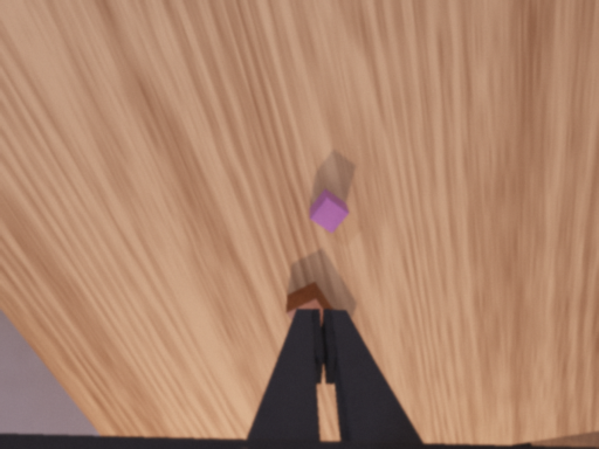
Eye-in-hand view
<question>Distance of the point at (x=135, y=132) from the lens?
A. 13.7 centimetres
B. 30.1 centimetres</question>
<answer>B</answer>
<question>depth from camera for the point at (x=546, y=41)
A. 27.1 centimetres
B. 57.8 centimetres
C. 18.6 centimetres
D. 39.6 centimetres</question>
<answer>A</answer>
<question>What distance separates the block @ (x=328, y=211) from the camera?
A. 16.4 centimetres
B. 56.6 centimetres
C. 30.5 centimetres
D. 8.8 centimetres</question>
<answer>C</answer>
